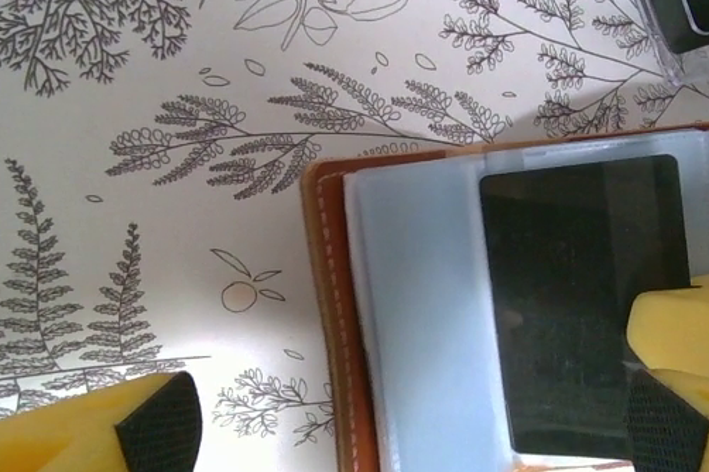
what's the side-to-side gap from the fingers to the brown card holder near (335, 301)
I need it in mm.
About 17 millimetres to the left, I think.

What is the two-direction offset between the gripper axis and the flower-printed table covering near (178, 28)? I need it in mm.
Shift 56 millimetres to the left and 50 millimetres up.

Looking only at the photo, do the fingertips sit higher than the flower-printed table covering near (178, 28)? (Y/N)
N.

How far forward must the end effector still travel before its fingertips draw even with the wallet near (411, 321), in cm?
Close to 3.6 centimetres.

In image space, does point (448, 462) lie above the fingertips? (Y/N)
N.

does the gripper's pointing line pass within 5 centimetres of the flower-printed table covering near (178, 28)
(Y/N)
N.

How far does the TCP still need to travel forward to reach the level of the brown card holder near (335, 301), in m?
Approx. 0.031 metres.

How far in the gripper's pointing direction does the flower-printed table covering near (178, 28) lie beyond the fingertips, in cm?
6.7 centimetres.

